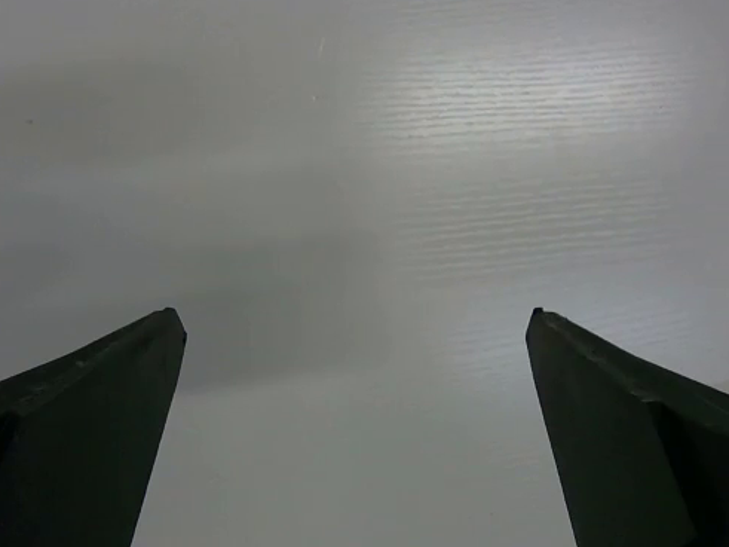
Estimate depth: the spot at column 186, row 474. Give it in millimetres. 286 mm.
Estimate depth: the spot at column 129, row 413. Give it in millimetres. 122 mm.
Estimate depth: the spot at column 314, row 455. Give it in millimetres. 291 mm.
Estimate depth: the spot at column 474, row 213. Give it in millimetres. 268 mm.
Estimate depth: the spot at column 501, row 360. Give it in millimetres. 289 mm.
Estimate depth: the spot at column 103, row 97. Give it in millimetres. 239 mm.
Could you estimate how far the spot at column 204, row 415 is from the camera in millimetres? 279 mm.
